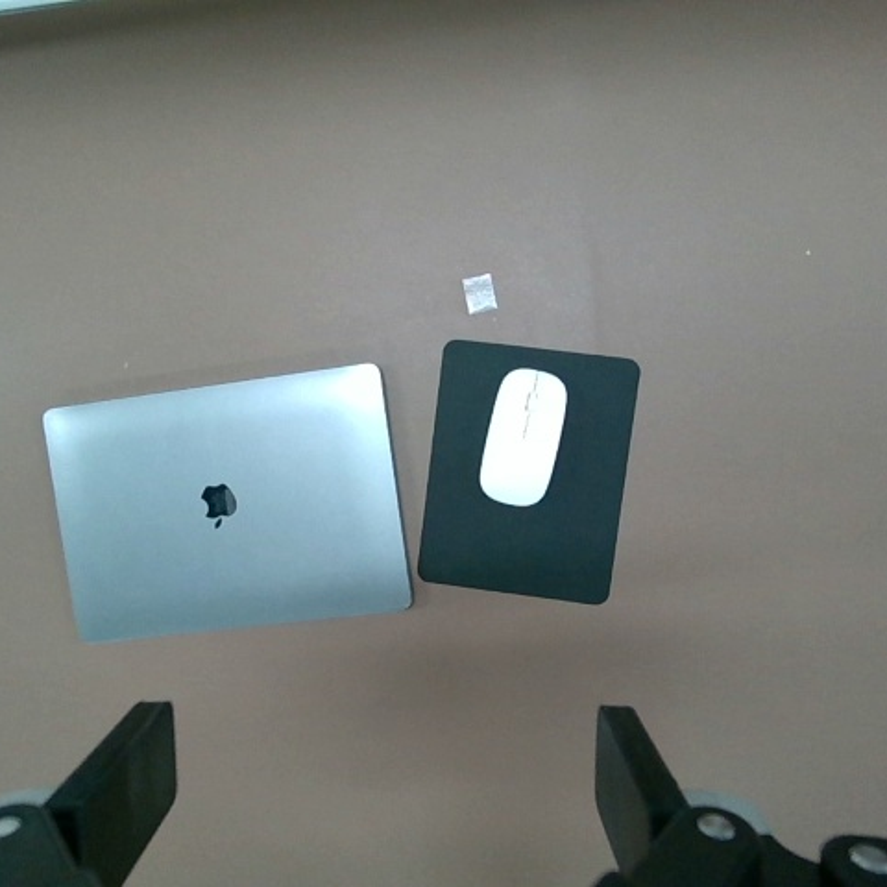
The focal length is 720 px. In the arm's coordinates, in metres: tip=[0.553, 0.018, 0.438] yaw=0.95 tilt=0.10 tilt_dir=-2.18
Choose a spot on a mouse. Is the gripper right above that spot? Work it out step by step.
Mouse: pixel (523, 437)
Spot straight below the gripper: (474, 477)
Error right in the image ~ 0.041 m
Error up in the image ~ 0.033 m
Image right, in the arm's axes = (cos(yaw), sin(yaw)) = (cos(0.95), sin(0.95)) = (0.582, 0.813)
Image up, in the arm's axes = (-sin(yaw), cos(yaw)) = (-0.813, 0.582)
Move = error right * image right + error up * image up = 0.041 * (0.582, 0.813) + 0.033 * (-0.813, 0.582) = (-0.003, 0.053) m
New position = tip + move = (0.553, 0.018) + (-0.003, 0.053) = (0.550, 0.071) m
Distance to move = sqrt((-0.003)**2 + 0.053**2) = 0.053 m
Lined up (within 0.02 m)? 0.053 >= 0.02, so no
